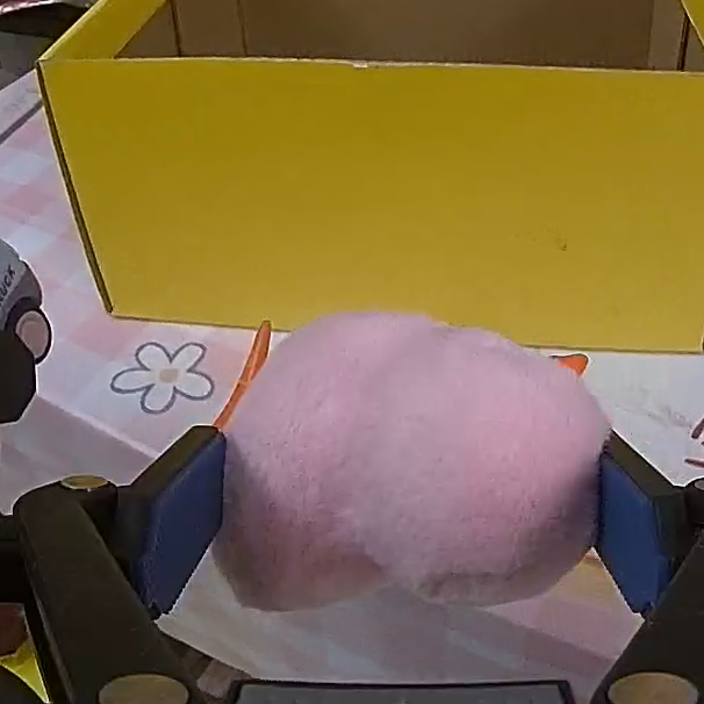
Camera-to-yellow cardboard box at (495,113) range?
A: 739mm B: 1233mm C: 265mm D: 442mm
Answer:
C
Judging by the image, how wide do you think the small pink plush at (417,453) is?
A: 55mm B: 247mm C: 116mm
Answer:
A
